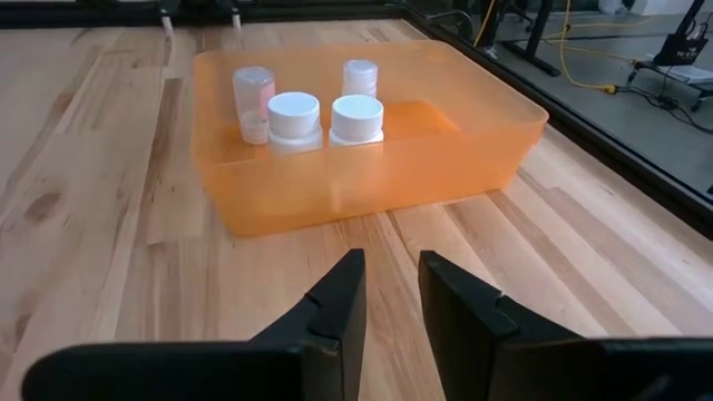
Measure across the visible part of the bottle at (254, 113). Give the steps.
Real size ≈ 6.7 cm
Endpoints: (254, 67), (254, 144)
Size in pixels = 144 − 67 = 77 px
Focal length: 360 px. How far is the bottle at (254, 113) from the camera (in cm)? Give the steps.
Depth = focal length × real size / size in pixels = 360 × 6.7 / 77 = 31.3 cm
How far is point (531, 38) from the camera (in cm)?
294.1
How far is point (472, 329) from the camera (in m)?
0.067
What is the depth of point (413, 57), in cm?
38.7
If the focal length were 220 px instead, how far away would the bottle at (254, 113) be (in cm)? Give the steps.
Depth = focal length × real size / size in pixels = 220 × 6.7 / 77 = 19.1 cm
